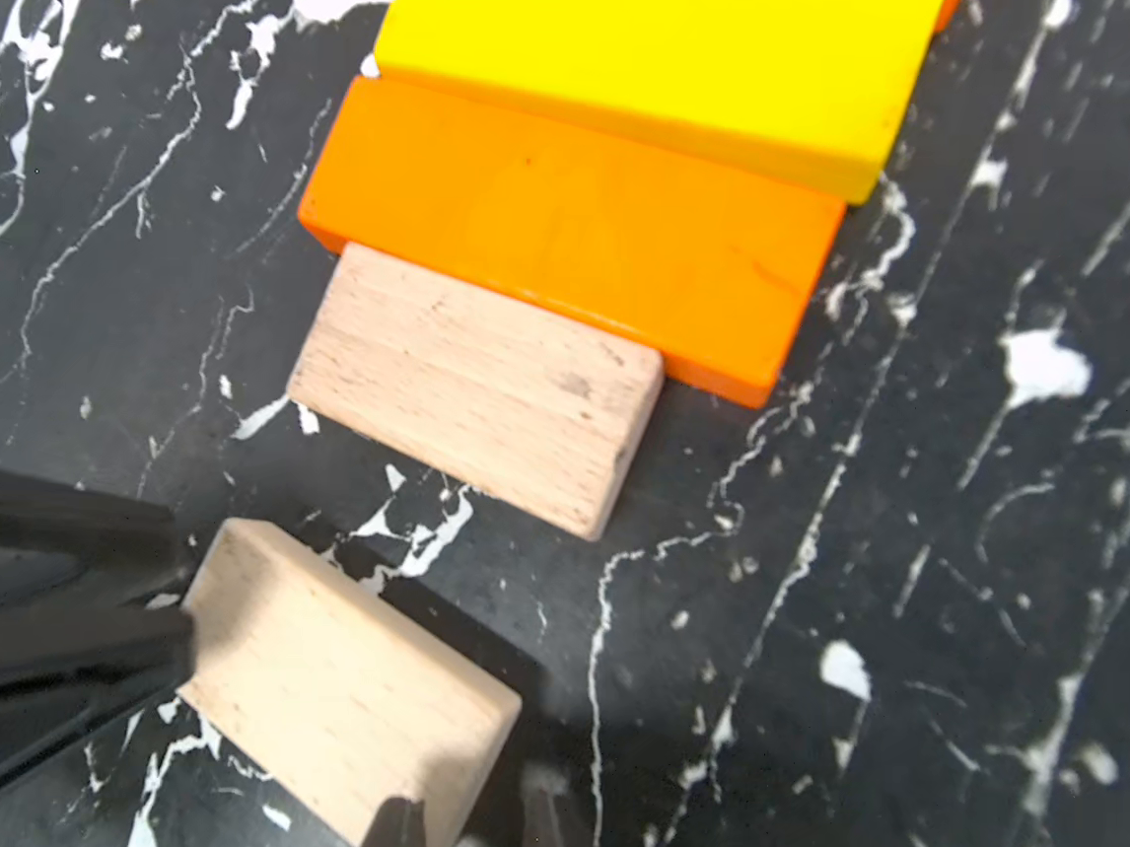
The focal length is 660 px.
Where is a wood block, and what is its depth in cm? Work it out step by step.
Pixel: (345, 699)
Edges: (186, 596), (475, 798)
Size in pixels = sqrt((475 - 186)^2 + (798 - 596)^2) = 353 px
Real size: about 5.8 cm
Distance = focal length * real size / size in pixels = 660 * 5.8 / 353 = 10.8 cm
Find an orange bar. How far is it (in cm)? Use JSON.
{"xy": [668, 247], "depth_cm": 10.4}
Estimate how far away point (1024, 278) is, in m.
0.102
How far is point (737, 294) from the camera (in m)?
0.100
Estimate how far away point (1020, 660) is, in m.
0.094
